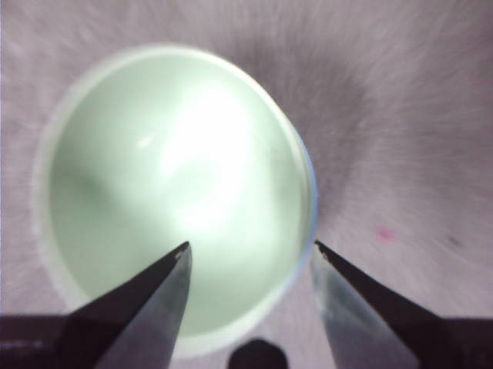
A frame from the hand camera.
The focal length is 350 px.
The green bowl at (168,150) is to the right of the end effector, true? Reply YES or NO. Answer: NO
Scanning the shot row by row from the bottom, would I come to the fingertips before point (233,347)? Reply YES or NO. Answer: NO
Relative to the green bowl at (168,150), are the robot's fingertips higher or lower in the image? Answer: lower
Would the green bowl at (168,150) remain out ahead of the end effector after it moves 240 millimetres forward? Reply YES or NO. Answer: NO
